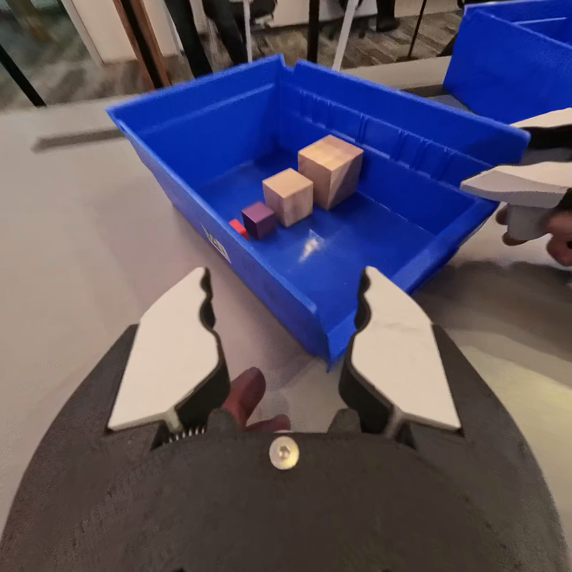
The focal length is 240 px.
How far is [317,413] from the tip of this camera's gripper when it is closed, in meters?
0.108

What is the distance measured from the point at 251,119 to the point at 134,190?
0.597ft

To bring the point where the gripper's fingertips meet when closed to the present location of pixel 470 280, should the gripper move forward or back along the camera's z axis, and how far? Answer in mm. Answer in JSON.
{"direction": "forward", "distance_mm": 84}

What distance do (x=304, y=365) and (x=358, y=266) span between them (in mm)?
112

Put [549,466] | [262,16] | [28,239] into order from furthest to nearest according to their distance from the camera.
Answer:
[262,16]
[28,239]
[549,466]

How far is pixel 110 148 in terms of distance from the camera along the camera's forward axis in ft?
1.260

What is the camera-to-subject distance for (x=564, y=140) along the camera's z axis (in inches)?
6.64

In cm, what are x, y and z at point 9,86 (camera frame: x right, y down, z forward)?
(-294.6, -212.2, 255.3)

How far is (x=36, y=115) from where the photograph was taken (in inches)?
18.14

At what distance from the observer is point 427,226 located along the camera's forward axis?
255 mm

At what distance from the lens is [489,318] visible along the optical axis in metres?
0.205

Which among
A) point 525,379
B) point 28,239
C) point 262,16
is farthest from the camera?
point 262,16

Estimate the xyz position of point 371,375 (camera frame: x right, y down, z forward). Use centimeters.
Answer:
(2.4, 2.6, 6.8)

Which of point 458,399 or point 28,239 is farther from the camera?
point 28,239

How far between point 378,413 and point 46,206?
43.8cm

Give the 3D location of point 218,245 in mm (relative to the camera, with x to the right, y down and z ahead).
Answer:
(-59, -35, 208)

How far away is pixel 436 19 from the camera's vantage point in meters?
3.397

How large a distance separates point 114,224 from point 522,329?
0.424 m

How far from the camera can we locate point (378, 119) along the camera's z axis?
0.240 metres

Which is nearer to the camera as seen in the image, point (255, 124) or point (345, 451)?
point (345, 451)

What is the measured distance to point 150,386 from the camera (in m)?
0.065

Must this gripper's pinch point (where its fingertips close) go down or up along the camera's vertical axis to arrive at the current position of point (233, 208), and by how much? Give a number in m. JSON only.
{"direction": "up", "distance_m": 0.084}

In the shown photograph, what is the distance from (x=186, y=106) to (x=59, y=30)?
6.127m

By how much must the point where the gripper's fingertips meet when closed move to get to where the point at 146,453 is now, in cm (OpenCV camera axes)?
(-3.0, 4.7, -9.1)

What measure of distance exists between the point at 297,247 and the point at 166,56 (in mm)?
4121

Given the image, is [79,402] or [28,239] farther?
[28,239]

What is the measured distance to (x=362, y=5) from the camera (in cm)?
325.3
